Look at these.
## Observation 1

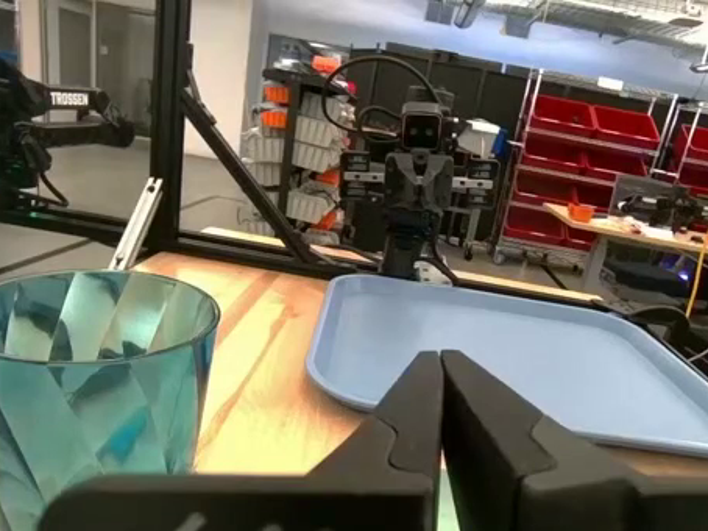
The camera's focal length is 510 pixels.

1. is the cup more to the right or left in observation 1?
left
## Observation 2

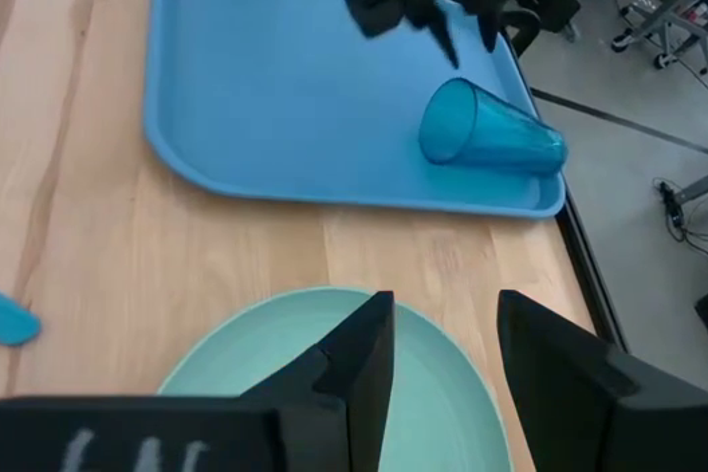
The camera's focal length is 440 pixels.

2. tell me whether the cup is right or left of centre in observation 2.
right
